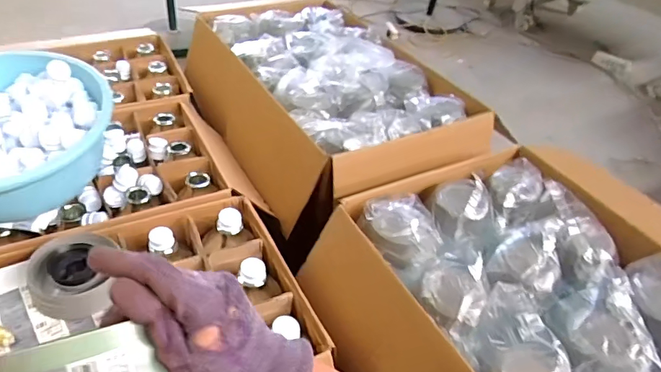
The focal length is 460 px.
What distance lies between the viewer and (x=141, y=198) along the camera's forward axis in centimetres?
81.1

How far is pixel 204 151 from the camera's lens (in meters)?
0.950

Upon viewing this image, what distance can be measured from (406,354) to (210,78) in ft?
2.854

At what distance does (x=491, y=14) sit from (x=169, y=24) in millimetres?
1505

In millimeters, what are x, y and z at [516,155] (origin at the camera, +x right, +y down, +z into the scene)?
(351, -57, 928)

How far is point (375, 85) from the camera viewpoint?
3.567 feet

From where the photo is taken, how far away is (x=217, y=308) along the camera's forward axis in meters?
0.260

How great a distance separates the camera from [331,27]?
1.296 metres

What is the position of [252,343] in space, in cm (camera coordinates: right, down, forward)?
(-4.8, 9.7, 27.3)

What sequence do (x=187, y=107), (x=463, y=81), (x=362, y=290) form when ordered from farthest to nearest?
1. (x=463, y=81)
2. (x=187, y=107)
3. (x=362, y=290)

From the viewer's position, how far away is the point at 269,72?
1075 millimetres

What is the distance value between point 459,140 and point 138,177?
2.297ft

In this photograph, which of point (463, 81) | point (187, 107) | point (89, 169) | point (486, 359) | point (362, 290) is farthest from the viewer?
point (463, 81)

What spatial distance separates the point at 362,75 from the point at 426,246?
0.507 meters

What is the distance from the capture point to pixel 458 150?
1.086m

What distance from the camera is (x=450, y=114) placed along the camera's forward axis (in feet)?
3.373

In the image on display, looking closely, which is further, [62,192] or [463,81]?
[463,81]

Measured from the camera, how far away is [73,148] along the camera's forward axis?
0.690 m

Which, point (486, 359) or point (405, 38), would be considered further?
point (405, 38)

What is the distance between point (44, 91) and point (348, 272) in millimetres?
625

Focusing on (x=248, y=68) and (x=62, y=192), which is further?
(x=248, y=68)

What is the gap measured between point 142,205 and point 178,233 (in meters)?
0.087

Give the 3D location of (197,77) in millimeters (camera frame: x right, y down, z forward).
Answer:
(-371, -300, 1240)
